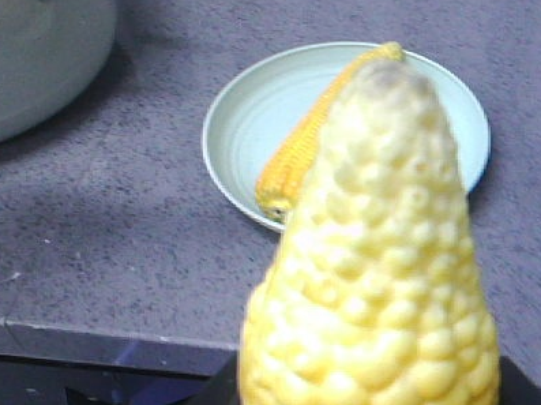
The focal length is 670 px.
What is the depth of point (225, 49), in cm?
55.9
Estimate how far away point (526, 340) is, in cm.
39.2
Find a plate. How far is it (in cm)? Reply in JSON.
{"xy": [259, 107], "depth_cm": 50.5}
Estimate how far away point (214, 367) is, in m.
0.415
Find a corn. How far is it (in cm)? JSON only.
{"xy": [368, 379], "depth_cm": 8.6}
